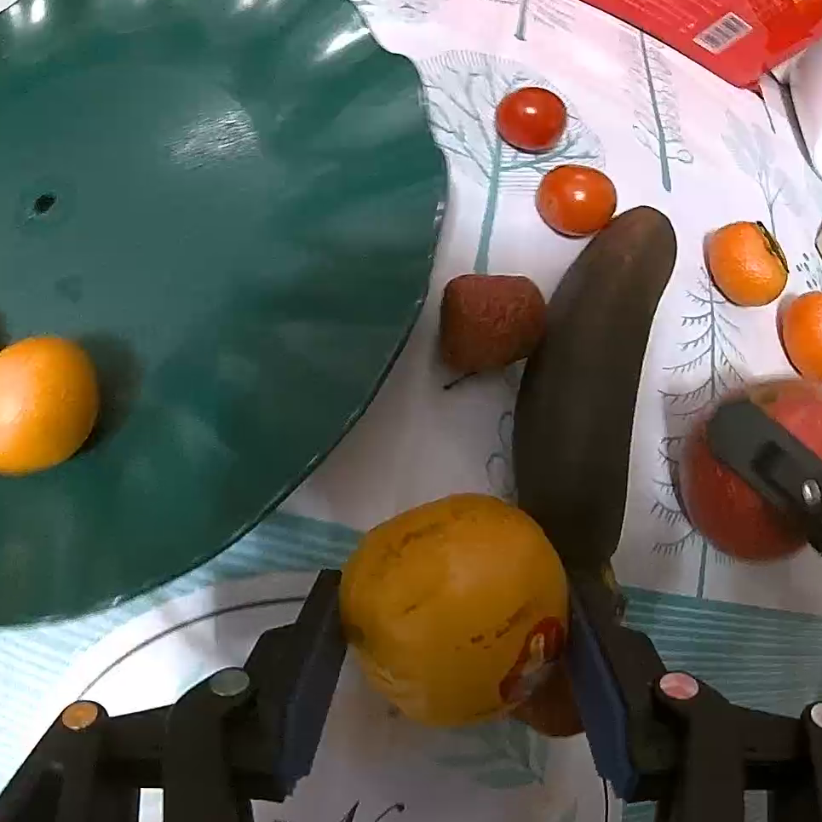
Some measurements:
**Question:** Reading the photo row by row from the bottom, which of the round yellow-orange persimmon-like fruit at (x=455, y=609) or the blackened banana would you reach first?
**Answer:** The round yellow-orange persimmon-like fruit.

**Question:** If this were one lens of a stereo pair, which would show the smaller disparity between left and right images: the blackened banana or the orange tomato at (x=28, y=404)?
**Answer:** The blackened banana.

**Question:** If the photo were a map with north at the top, would the blackened banana be north of the round yellow-orange persimmon-like fruit at (x=455, y=609)?
**Answer:** Yes.

**Question:** If someone accidentally deleted half the image and the blackened banana vanished, which half went, left or right?
**Answer:** Right.

**Question:** Does dragging the blackened banana leftward take it away from the middle of the image?
**Answer:** No.

**Question:** Trimming one side off the image so that the scalloped dark green plate at (x=152, y=131) stays in, which side goes, the left or right?
**Answer:** Right.

